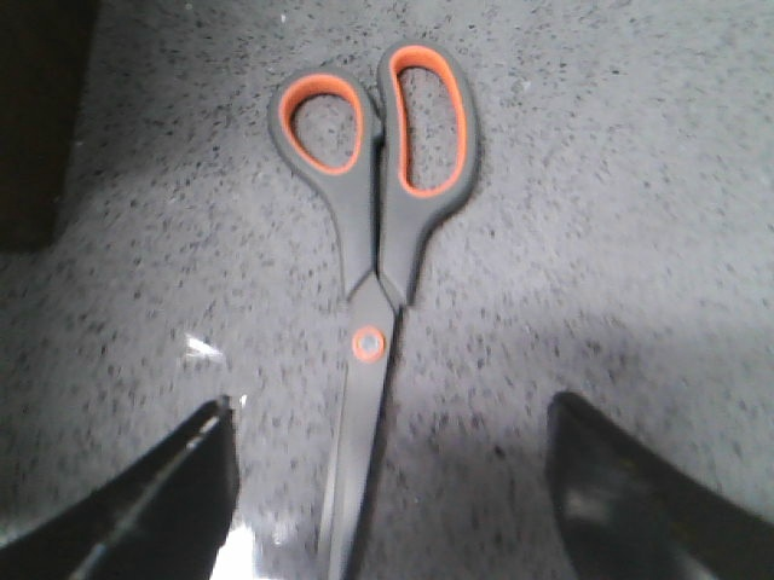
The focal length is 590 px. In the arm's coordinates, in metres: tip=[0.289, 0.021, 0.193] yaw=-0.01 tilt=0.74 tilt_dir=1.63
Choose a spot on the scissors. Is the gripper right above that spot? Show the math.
Scissors: at (399, 212)
Spot straight below the gripper: (410, 466)
Gap right in the picture ≈ 0.001 m
Gap up in the picture ≈ 0.086 m
Picture right, in the arm's axes = (cos(yaw), sin(yaw)) = (cos(-0.01), sin(-0.01)) = (1.000, -0.010)
Picture up, in the arm's axes = (-sin(yaw), cos(yaw)) = (0.010, 1.000)
Move = gap right × picture right + gap up × picture up = 0.001 × (1.000, -0.010) + 0.086 × (0.010, 1.000) = (0.002, 0.086) m
Target = tip + move = (0.289, 0.021) + (0.002, 0.086) = (0.291, 0.107) m
Length of the move = √(0.002² + 0.086²) = 0.086 m
Lined up (within 0.02 m)? 0.086 ≥ 0.02, so no
